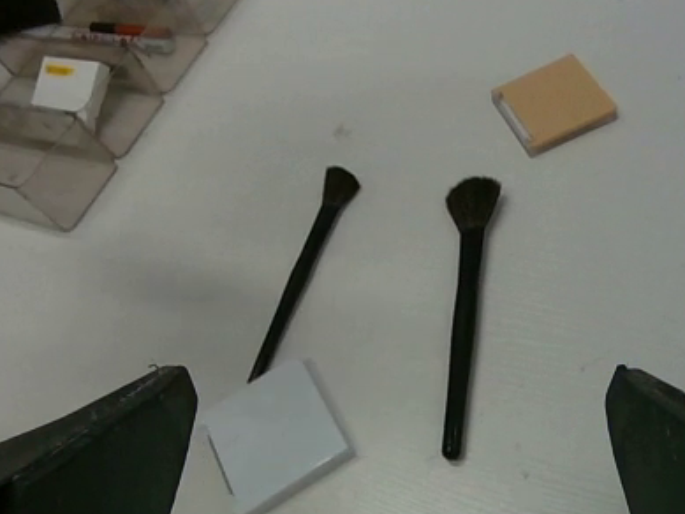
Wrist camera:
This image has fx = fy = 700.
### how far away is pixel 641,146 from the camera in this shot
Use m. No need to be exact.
0.45 m

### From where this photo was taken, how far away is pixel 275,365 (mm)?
449 mm

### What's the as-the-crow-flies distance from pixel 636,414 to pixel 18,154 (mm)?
669 mm

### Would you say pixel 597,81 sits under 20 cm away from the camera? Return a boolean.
false

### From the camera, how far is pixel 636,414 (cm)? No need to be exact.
12 cm

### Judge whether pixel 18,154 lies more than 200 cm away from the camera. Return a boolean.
false

